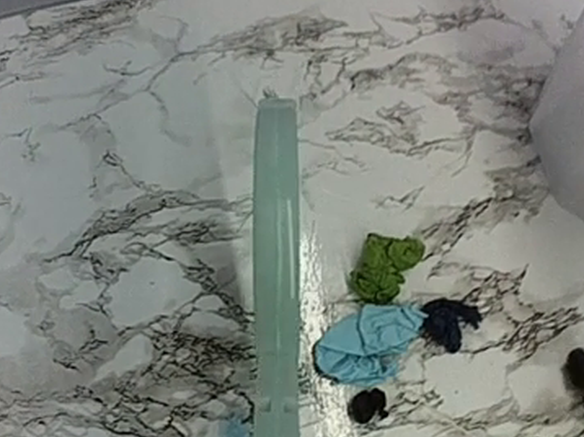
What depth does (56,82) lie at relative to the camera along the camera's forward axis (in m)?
0.373

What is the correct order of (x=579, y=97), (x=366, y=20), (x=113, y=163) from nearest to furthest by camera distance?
1. (x=579, y=97)
2. (x=113, y=163)
3. (x=366, y=20)

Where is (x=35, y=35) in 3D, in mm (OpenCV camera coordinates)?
(-202, -145, 385)

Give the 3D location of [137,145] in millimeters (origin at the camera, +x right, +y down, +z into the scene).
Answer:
(-104, -49, 360)

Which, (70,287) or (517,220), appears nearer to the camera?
(70,287)

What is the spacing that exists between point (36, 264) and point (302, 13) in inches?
10.52

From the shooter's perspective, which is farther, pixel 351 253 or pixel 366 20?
pixel 366 20

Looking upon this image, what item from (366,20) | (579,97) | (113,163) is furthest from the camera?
(366,20)

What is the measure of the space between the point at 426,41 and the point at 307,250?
0.194 meters

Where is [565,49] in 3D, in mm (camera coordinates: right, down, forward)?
(178, -109, 318)

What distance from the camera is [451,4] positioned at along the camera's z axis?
0.422m

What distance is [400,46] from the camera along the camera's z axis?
402mm

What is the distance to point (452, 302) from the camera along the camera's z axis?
1.082ft

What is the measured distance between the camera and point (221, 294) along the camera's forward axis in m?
0.333

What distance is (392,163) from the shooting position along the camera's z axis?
369 mm

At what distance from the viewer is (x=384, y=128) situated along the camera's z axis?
1.240ft

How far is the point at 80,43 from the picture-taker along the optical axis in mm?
385

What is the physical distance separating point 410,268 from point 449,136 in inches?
4.36

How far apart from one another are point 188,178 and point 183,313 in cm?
8.9

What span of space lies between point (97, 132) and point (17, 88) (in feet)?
0.264

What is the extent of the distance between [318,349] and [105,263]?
0.143 meters

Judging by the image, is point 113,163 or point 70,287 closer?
point 70,287

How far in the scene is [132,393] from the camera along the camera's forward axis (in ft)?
1.013
